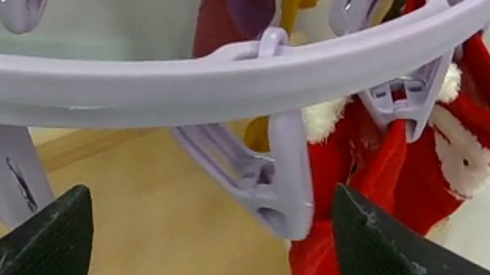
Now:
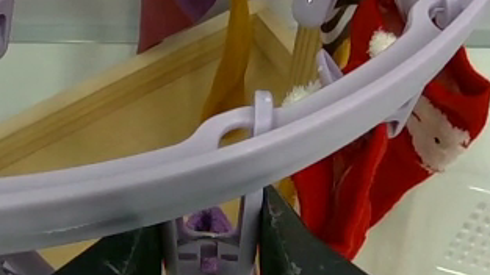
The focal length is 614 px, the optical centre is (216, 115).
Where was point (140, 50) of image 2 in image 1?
hidden
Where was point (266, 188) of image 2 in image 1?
moved
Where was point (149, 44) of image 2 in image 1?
hidden
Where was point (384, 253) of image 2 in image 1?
out of view
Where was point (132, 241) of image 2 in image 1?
on the gripper
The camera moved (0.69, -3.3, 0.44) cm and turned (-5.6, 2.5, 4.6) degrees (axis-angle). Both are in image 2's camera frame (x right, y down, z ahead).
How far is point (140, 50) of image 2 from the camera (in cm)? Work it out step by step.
In image 1: hidden, so can't triangulate
Depth ≈ 58.3 cm
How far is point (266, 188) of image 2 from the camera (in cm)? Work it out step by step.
In image 1: it moved, so can't triangulate
Depth ≈ 13.9 cm
